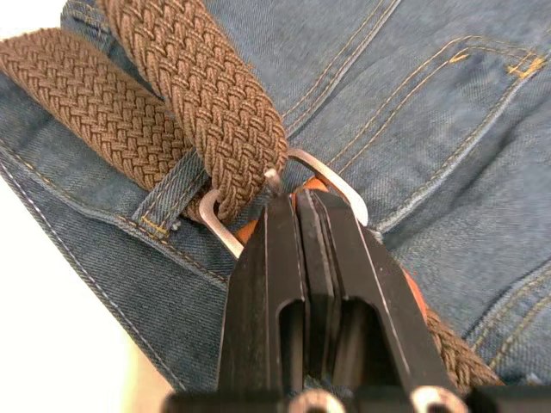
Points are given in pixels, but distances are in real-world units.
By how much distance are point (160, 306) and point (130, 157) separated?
0.06 m

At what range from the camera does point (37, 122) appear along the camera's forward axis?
0.529 feet

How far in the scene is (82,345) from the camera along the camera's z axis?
121 mm

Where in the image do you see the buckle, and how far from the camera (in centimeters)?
[331,181], 10.9 centimeters

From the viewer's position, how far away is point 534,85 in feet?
0.48

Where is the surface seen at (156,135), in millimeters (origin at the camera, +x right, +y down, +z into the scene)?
(-47, -27, 133)

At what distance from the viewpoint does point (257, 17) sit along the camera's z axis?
0.599ft

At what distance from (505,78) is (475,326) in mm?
114

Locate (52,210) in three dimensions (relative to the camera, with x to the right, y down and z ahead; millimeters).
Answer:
(-94, 2, 141)

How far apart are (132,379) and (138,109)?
10.2 cm

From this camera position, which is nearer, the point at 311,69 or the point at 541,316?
the point at 541,316

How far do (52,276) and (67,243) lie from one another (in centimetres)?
1.4

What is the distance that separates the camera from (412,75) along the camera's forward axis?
0.15 m

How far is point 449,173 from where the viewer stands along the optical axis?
129 millimetres

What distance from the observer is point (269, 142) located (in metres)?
0.10

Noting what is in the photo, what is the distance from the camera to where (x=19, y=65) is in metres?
0.15

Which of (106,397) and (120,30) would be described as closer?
(120,30)

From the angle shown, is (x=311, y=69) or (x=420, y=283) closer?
(x=420, y=283)
